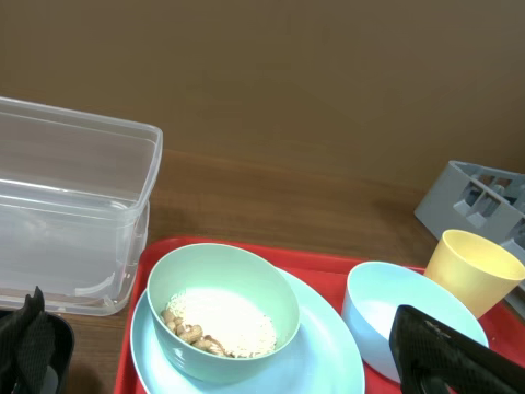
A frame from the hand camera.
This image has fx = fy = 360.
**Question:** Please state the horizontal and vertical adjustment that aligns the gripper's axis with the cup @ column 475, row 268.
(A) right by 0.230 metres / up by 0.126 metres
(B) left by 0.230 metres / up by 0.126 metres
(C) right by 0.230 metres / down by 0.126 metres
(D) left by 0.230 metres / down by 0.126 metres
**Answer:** (C)

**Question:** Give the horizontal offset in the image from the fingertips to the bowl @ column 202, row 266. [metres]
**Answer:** Left by 0.017 metres.

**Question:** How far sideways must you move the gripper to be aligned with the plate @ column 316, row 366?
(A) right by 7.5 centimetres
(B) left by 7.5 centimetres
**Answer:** (A)

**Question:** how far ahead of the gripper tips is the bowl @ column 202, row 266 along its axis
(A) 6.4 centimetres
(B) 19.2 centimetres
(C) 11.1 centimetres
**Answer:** (B)

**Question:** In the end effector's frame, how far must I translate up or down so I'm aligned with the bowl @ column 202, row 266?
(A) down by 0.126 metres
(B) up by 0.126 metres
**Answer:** (A)

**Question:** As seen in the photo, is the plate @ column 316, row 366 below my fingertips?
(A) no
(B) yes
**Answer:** (B)

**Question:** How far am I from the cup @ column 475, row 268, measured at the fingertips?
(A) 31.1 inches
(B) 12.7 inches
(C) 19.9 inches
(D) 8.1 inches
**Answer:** (B)

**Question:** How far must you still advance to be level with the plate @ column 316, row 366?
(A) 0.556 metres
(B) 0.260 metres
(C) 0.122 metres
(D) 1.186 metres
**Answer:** (C)

